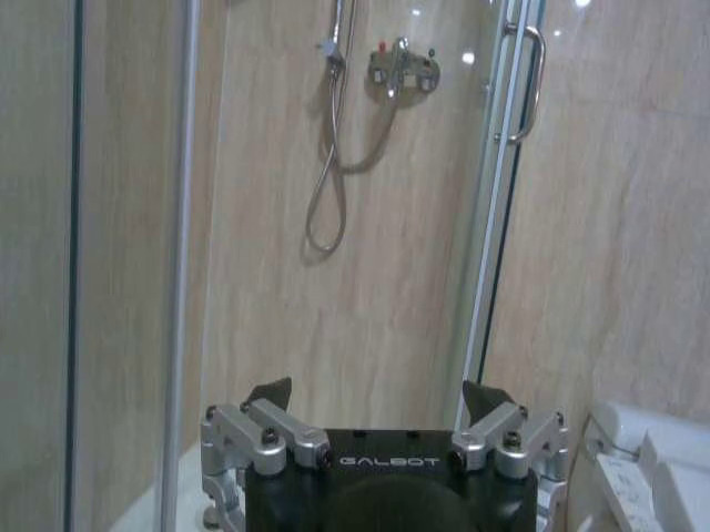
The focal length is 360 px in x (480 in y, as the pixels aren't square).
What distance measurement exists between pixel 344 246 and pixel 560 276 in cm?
65.3

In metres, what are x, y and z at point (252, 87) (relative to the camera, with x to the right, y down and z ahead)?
(-0.343, -0.442, 1.158)

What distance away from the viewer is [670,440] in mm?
838

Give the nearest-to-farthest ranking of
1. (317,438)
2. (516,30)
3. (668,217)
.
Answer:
1. (317,438)
2. (516,30)
3. (668,217)

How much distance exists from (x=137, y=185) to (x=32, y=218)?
254 mm

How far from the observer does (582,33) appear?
1.024 metres

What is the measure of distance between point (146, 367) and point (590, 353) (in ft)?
4.196

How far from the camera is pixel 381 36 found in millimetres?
1096

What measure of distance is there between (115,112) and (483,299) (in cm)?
86.6

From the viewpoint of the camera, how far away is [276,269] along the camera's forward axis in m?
1.182

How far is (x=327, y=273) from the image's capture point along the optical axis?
3.800 ft

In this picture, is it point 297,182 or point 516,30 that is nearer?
point 516,30

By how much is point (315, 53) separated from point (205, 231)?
55.4 cm

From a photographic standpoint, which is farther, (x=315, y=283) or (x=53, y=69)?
(x=315, y=283)

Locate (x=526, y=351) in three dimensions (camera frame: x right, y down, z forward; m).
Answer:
(0.507, 0.185, 1.094)

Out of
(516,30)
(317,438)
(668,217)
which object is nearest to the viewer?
(317,438)

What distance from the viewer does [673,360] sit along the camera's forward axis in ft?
3.396

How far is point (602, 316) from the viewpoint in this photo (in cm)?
105.7

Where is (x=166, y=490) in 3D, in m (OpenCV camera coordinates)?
(-0.241, 0.207, 0.451)

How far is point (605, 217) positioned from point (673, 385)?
41.3cm

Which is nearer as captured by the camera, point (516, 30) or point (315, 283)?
point (516, 30)

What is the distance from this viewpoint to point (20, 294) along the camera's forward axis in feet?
2.195

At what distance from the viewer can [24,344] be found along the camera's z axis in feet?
2.252
